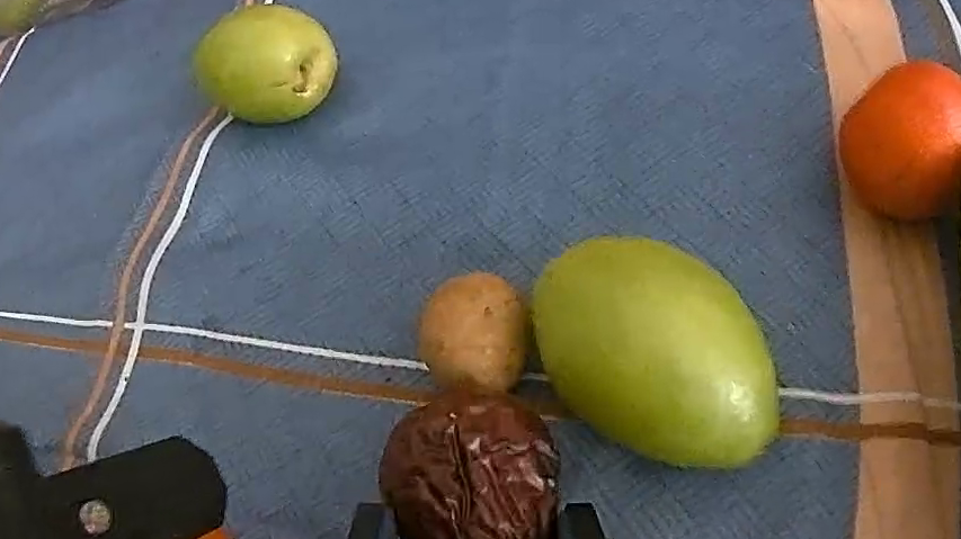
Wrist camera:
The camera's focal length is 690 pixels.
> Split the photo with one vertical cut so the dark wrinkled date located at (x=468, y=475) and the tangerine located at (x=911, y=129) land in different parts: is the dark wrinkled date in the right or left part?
Left.
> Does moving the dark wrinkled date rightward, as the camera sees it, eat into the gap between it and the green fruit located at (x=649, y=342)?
Yes.
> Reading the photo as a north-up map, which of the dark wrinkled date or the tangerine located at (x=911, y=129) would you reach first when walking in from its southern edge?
The dark wrinkled date.
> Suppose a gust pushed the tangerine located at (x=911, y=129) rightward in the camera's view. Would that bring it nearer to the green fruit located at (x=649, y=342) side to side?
No.
